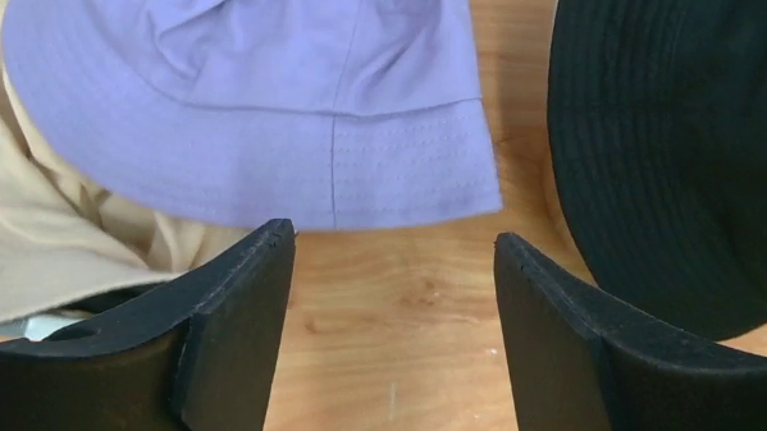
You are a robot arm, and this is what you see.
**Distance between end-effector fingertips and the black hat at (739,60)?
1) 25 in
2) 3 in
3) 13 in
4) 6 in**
4

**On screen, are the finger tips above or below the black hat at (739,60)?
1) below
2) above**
1

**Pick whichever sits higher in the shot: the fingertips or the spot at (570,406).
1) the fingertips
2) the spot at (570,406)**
1

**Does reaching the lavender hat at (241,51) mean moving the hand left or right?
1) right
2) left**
2

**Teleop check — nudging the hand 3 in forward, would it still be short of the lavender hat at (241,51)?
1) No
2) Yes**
2

